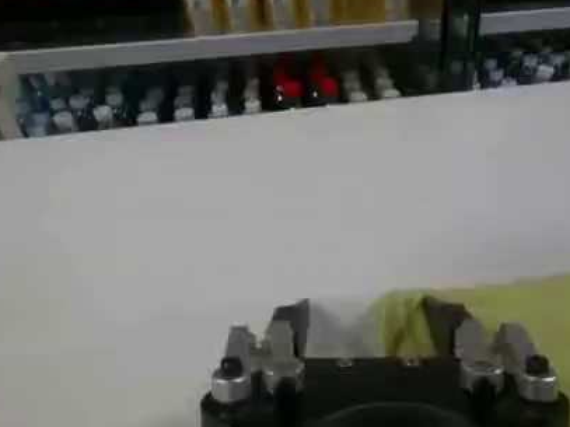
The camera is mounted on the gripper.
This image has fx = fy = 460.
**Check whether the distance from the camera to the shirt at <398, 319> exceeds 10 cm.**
Yes.

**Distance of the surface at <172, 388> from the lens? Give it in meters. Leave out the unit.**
0.211

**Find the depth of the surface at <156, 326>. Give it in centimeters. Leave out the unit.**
24.0

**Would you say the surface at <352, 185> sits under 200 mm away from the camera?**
No.

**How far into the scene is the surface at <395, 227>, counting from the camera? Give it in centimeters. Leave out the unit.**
28.2

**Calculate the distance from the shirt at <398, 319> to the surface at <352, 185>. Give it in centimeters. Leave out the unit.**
12.2

